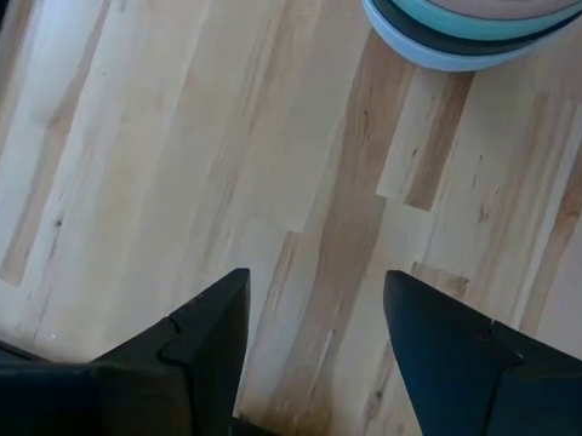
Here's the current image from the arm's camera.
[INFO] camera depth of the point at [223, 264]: 32 cm.
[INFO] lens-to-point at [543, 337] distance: 29 cm.
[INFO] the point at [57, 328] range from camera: 34 cm.
